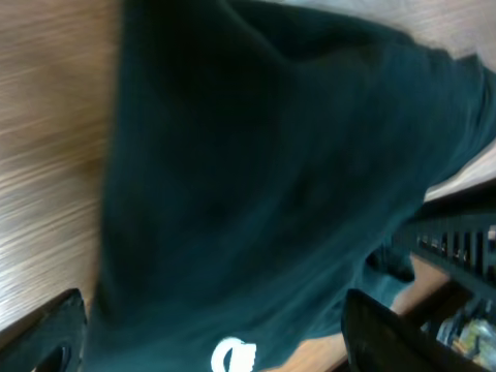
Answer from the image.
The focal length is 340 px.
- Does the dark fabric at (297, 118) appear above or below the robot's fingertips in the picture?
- above
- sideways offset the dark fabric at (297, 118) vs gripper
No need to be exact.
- 35 mm to the right
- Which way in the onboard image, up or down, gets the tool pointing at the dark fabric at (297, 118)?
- up
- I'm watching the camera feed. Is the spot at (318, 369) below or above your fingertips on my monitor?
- below
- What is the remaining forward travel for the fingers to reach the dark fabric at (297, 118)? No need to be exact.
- 71 mm
